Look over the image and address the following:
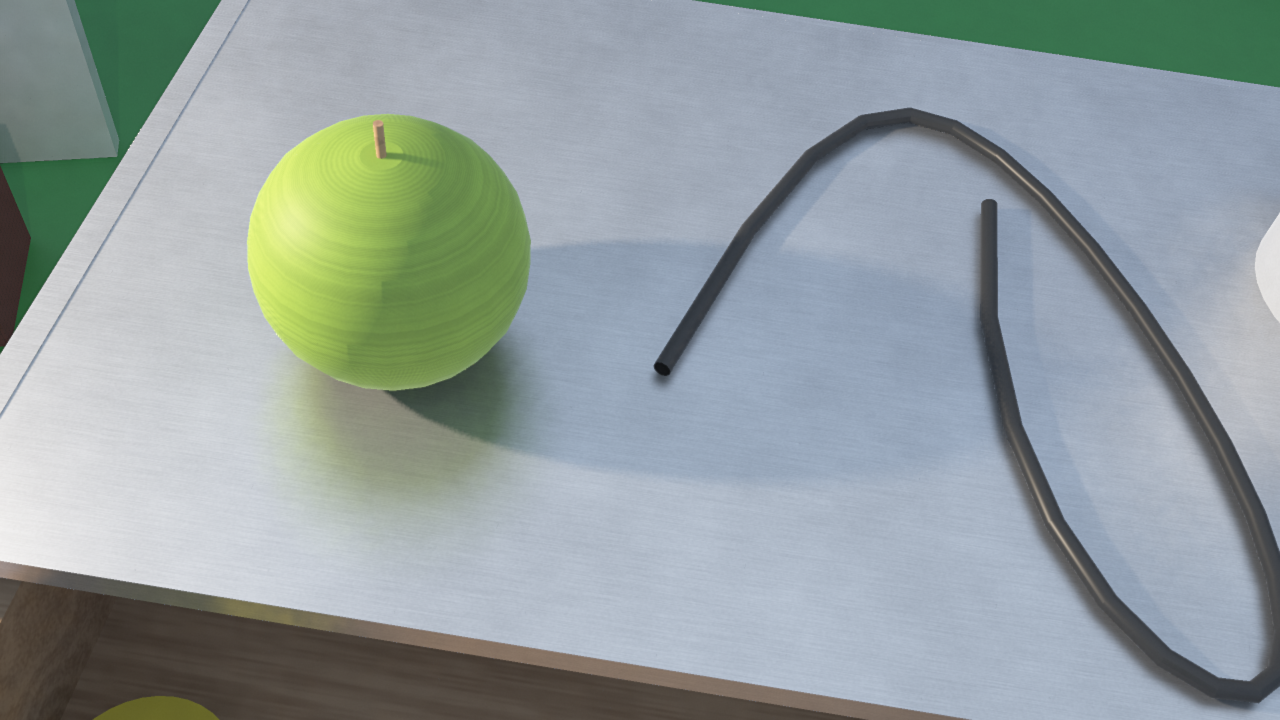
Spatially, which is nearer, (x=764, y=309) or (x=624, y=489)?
(x=624, y=489)

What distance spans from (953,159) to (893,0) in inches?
91.74

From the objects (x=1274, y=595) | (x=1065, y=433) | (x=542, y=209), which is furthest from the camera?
(x=542, y=209)

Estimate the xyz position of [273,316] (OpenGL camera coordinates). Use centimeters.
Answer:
(-9.4, 1.1, -31.3)

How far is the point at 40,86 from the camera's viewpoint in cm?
198.2

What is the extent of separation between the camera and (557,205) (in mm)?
398

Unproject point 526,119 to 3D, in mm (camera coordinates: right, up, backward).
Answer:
(-39, 83, -425)

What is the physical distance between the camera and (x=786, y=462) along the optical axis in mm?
340

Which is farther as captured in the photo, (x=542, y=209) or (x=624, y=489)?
(x=542, y=209)

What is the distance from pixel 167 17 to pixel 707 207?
7.452 ft

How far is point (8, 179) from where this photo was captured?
6.774 feet

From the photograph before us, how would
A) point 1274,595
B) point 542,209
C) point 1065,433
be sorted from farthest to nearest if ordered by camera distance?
point 542,209
point 1065,433
point 1274,595

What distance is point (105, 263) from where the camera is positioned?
1.204ft

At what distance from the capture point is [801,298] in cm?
38.0

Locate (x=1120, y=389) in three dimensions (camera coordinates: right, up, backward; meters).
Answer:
(0.144, -0.009, -0.367)

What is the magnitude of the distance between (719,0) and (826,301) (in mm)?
2302

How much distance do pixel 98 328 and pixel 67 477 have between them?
2.02 inches

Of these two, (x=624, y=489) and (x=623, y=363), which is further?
(x=623, y=363)

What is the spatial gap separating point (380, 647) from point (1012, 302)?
0.742ft

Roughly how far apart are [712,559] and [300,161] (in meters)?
0.146

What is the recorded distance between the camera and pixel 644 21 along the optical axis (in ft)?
1.530

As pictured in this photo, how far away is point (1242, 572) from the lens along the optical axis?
329 mm

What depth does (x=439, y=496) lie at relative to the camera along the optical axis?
0.324m
